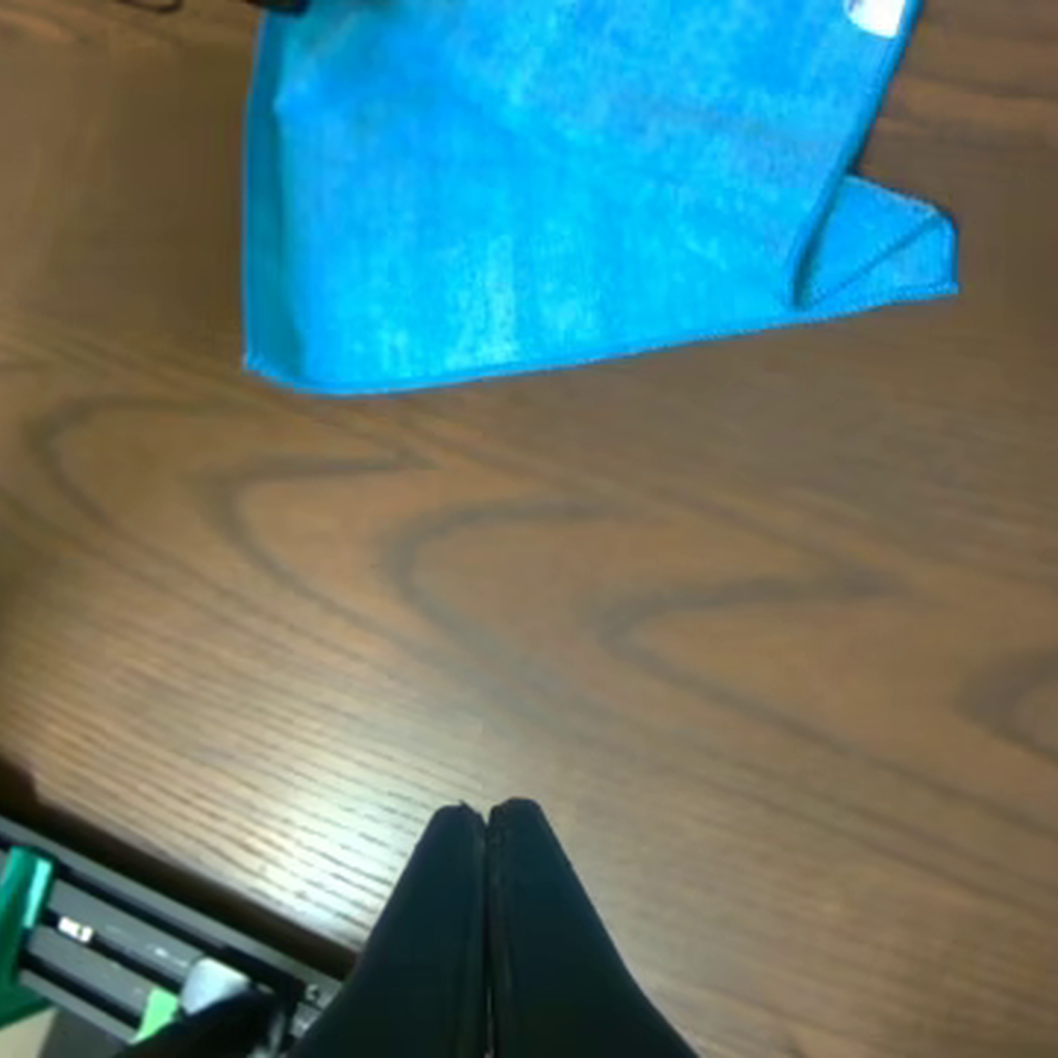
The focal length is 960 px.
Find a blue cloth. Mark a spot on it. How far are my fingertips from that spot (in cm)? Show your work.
Where the fingertips would meet: pixel (471, 875), depth ~ 9.5 cm
Blue cloth: pixel (556, 192), depth ~ 41.8 cm
Ahead = object depth - fingertip depth = 41.8 - 9.5 = 32.3 cm
Right of the fingertips ~ 3.7 cm
Down from the fingertips ~ -18.1 cm
Distance = sqrt(ahead**2 + right**2 + down**2) = sqrt(32.3**2 + 3.7**2 + (-18.1)**2) = 37.2 cm
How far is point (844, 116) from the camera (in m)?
0.388
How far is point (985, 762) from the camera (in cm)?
33.1
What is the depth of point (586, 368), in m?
0.403
